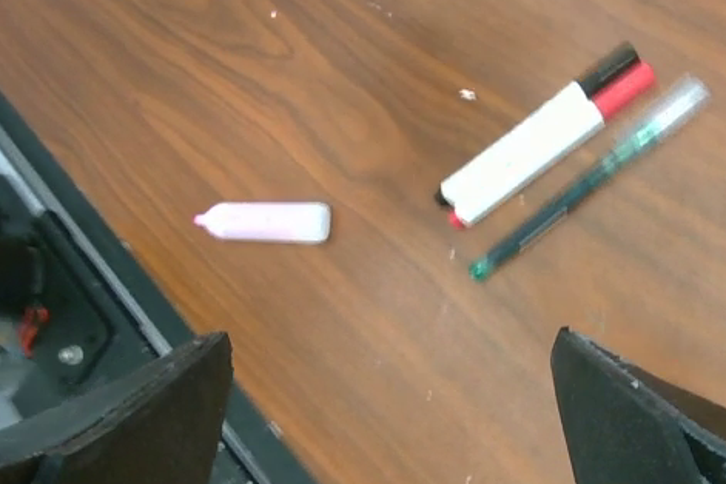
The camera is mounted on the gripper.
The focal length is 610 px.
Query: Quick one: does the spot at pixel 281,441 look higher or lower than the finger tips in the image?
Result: lower
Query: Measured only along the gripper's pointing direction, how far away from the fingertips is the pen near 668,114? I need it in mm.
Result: ~157 mm
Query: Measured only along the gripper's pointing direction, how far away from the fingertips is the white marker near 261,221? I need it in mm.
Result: ~179 mm
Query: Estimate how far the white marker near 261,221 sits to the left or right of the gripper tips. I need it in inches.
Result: 3.2 in to the left
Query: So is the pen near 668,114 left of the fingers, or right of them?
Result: right
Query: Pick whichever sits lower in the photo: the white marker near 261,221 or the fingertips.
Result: the fingertips
